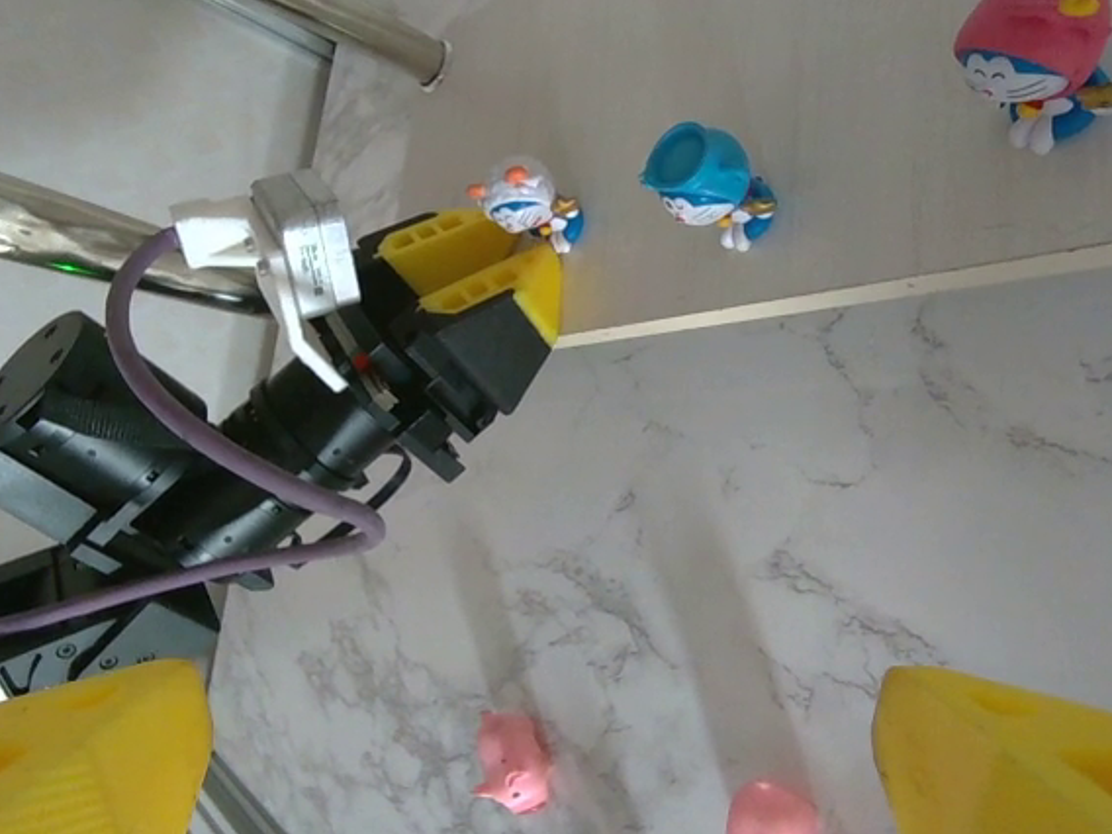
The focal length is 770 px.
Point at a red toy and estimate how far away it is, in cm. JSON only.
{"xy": [1034, 47], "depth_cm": 16.4}
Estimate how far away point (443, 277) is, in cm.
34.9
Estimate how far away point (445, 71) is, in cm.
43.9
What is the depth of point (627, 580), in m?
0.357
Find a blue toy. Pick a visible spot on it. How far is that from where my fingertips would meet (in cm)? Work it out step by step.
Where the fingertips would meet: pixel (540, 703), depth ≈ 9.3 cm
Blue toy: pixel (705, 175), depth ≈ 22.5 cm
Forward = object depth − fingertip depth = 22.5 − 9.3 = 13.2 cm
Right of the fingertips ≈ 4.9 cm
Down from the fingertips ≈ -10.4 cm
Straight-line distance = √(forward² + right² + down²) = √(13.2² + 4.9² + (-10.4)²) = 17.5 cm
